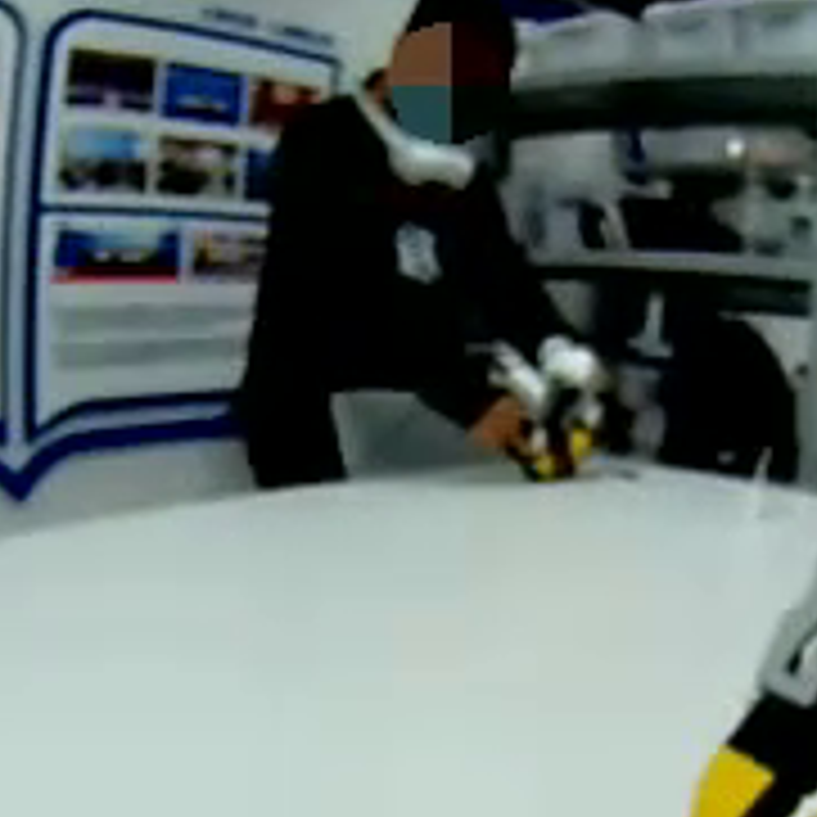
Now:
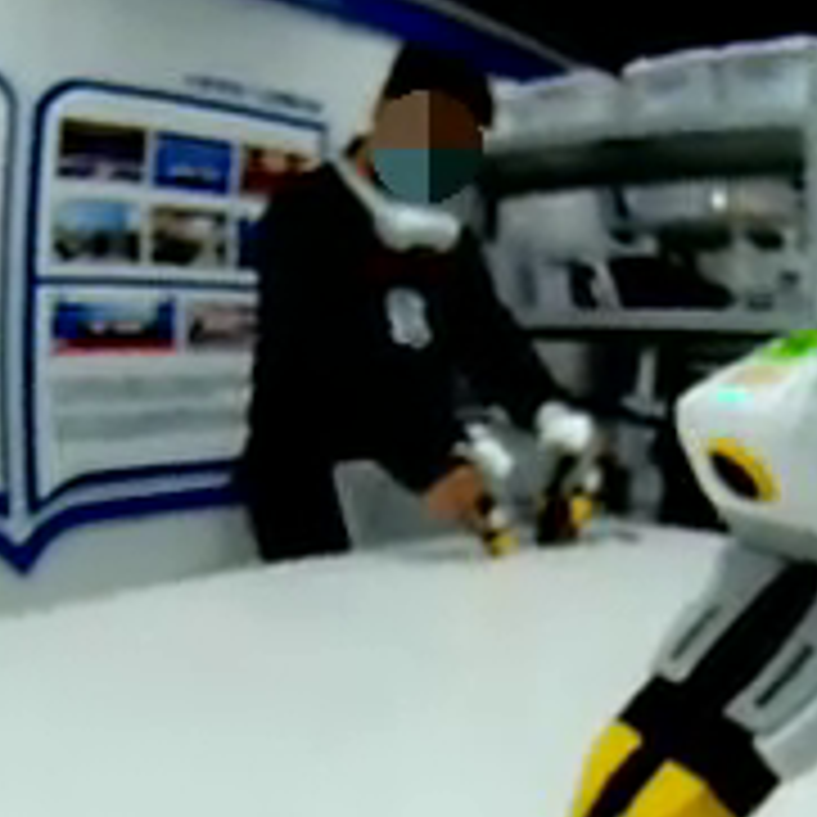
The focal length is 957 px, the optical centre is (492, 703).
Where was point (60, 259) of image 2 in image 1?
[66, 188]
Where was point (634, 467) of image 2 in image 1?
[637, 406]
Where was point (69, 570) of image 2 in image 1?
[64, 497]
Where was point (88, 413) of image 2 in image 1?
[88, 341]
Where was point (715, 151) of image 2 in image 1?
[732, 97]
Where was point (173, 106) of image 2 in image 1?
[185, 37]
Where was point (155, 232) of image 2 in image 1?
[163, 162]
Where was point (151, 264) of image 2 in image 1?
[157, 193]
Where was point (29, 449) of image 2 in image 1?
[28, 376]
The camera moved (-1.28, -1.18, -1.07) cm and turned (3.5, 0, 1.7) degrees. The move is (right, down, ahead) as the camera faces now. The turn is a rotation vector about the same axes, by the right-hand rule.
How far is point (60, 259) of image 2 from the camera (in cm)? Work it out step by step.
In image 1: (66, 188)
Lens distortion: too large to triangulate
Depth ≈ 202.0 cm
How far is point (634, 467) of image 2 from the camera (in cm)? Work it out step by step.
In image 1: (637, 406)
Lens distortion: too large to triangulate
Depth ≈ 243.8 cm
